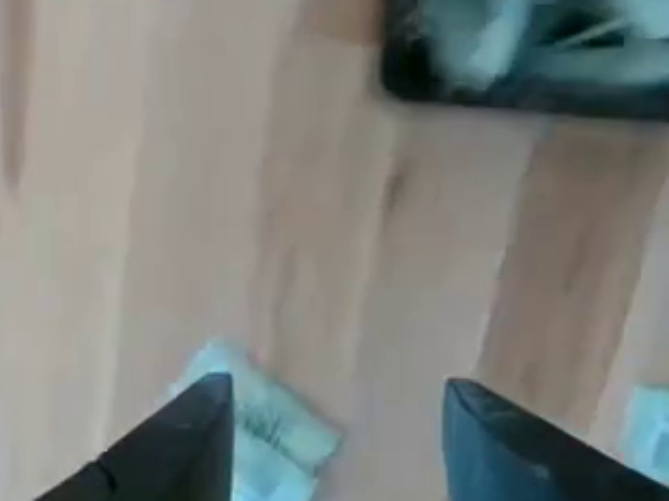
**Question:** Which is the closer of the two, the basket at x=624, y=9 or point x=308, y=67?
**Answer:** The basket at x=624, y=9 is the nearer one.

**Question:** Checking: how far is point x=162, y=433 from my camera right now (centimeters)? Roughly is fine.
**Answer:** About 8 cm.

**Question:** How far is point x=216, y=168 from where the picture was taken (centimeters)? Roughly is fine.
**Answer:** About 25 cm.

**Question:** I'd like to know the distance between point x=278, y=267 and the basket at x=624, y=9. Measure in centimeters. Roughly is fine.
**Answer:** It's about 13 cm.

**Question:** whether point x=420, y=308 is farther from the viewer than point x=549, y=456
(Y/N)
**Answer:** Y

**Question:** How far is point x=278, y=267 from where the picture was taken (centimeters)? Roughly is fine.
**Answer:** 25 cm from the camera.

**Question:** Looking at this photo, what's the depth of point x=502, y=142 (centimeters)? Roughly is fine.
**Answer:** It's roughly 24 cm from the lens.

